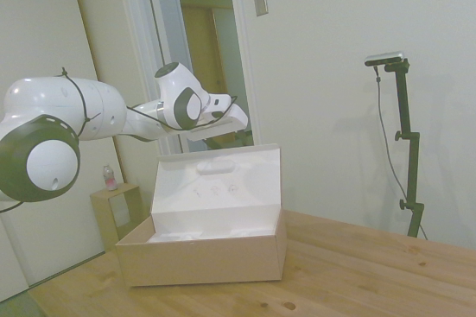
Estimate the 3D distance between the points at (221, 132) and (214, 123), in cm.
4.0
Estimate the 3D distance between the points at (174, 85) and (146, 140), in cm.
16.1
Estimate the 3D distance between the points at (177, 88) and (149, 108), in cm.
8.2
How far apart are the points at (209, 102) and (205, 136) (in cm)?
14.0
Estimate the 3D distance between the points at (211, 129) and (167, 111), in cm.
20.8
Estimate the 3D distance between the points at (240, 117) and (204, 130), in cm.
12.8
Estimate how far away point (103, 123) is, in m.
0.589
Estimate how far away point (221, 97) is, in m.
0.930
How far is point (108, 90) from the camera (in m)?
0.601
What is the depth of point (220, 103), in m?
0.916
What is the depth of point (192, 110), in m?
0.814
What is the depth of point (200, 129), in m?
0.991
